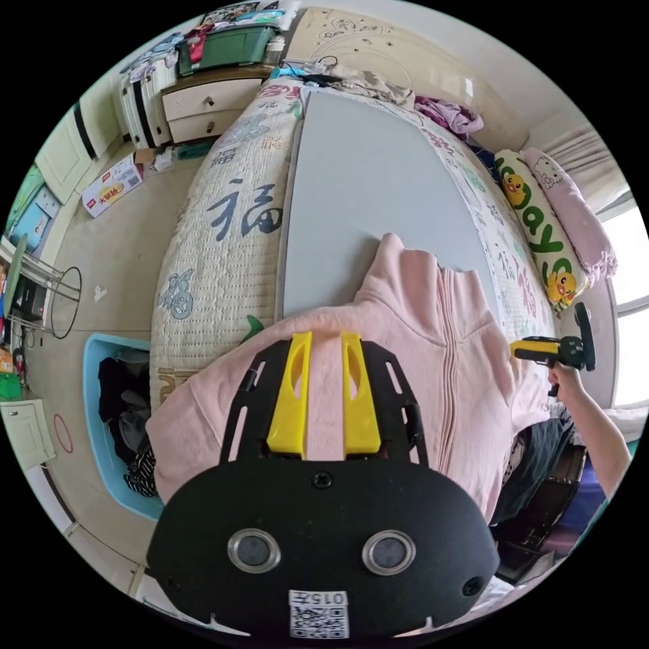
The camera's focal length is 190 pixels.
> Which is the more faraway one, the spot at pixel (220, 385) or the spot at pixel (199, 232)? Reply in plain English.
The spot at pixel (199, 232), I'd say.
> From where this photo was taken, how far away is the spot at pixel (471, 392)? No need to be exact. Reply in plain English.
0.25 m, roughly.
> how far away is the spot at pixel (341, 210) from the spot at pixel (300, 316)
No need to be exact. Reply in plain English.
That's roughly 0.18 m.
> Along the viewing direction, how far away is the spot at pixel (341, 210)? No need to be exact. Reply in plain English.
Around 0.25 m.
